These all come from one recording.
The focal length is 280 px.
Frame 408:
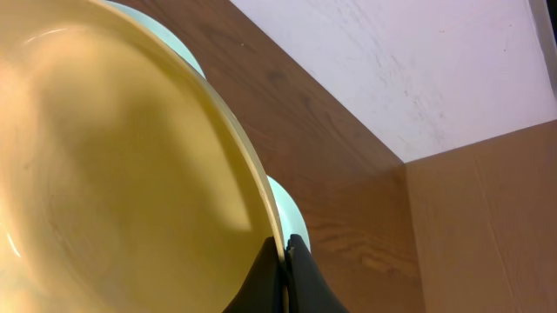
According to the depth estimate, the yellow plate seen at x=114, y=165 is 12cm from the camera.
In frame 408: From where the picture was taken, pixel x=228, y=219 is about 10cm away.
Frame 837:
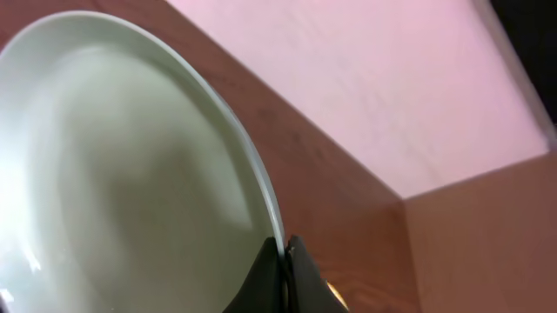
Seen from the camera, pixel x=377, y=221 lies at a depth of 71cm.
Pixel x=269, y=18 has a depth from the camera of 50cm.
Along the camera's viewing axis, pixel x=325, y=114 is 66cm out.
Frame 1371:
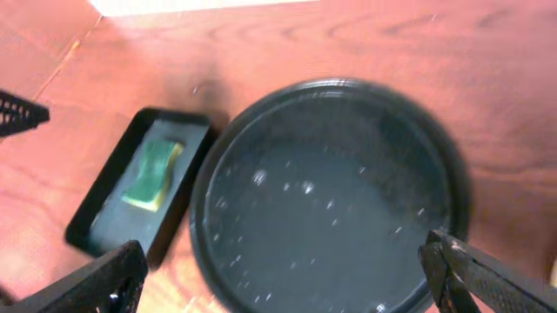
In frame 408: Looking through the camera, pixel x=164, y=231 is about 12cm away.
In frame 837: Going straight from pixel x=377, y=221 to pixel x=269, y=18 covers 53cm.
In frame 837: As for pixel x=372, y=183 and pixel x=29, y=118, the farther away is pixel x=372, y=183.
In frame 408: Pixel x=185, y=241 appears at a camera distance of 12cm.
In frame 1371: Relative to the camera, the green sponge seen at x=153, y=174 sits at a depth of 47cm.
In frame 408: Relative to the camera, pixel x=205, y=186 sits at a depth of 10cm.
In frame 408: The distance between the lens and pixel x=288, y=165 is 46cm.
